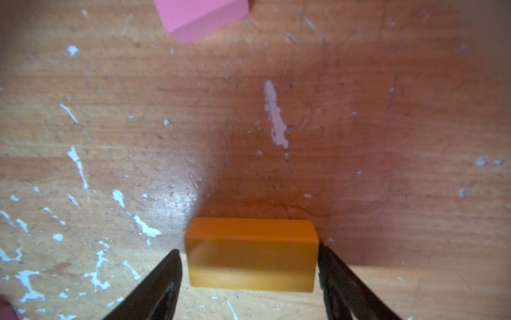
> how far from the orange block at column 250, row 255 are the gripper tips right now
1.5 centimetres.
